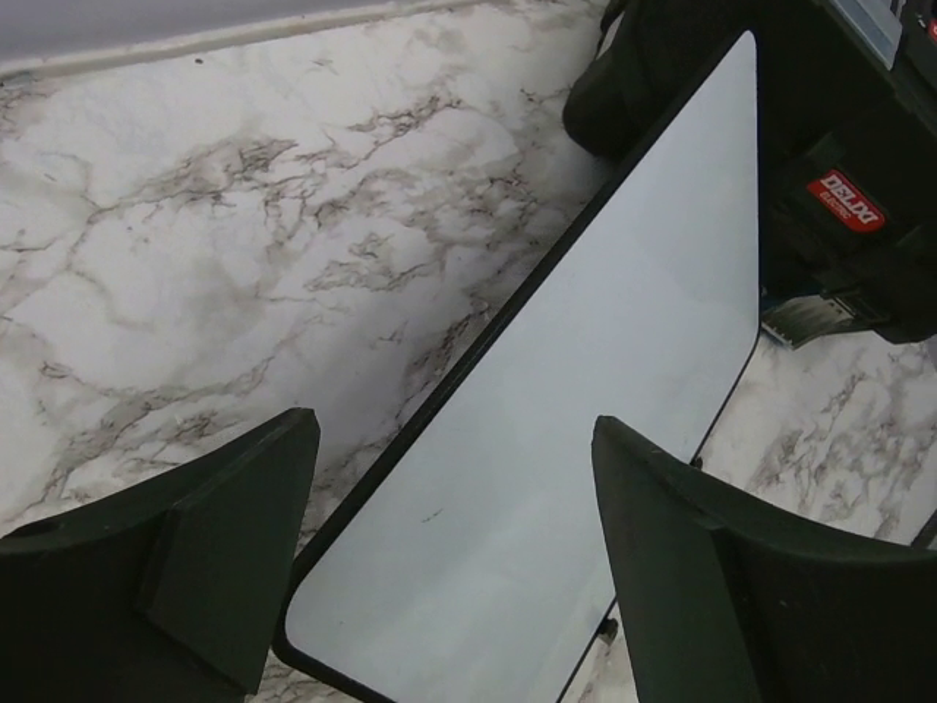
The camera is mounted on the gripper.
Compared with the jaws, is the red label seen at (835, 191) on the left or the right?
right
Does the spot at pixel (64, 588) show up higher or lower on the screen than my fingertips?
lower
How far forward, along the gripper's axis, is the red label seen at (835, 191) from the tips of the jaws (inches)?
11.6
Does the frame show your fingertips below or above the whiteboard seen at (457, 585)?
above
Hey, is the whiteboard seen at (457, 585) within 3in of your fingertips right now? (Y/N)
N
